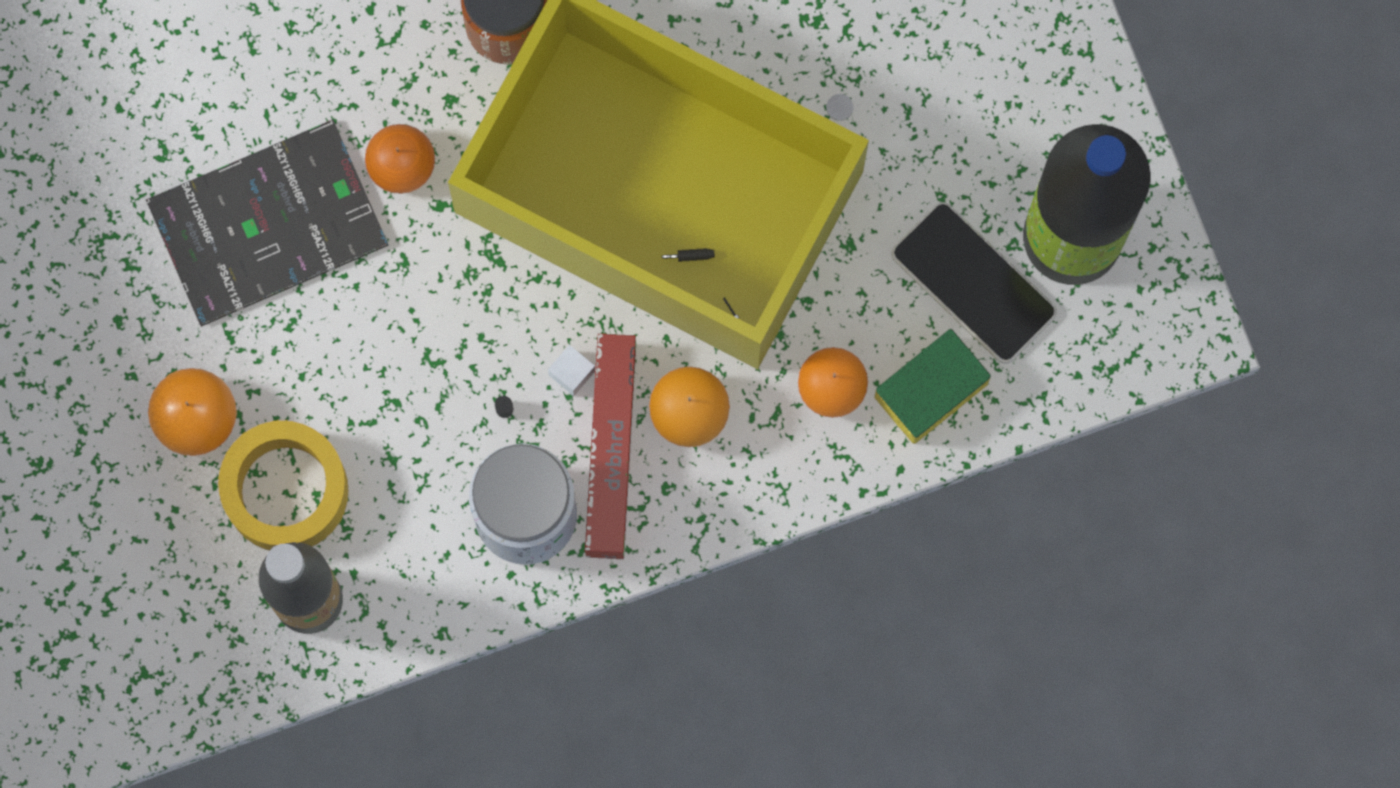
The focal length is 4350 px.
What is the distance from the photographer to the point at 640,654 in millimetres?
4627

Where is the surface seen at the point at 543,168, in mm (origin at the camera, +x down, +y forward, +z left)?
(-198, 3817, 137)

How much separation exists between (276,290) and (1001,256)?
634 millimetres

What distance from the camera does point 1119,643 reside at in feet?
15.19

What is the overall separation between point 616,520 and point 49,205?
1.891 feet

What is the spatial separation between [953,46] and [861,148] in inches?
7.54

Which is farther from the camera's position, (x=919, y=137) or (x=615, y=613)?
(x=615, y=613)

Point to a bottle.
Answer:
(1086,203)

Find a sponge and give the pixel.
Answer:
(932,386)

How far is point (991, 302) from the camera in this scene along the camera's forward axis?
12.440ft

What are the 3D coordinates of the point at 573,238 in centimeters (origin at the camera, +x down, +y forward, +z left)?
(-13.2, 368.6, 10.7)

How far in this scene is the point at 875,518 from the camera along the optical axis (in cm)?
465.4

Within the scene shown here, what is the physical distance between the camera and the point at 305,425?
3.73 metres

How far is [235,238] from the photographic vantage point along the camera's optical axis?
3.80 meters

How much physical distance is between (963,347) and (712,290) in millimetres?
227

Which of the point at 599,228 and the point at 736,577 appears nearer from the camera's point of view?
the point at 599,228

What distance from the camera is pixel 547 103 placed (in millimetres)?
3828

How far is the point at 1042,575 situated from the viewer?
15.236ft
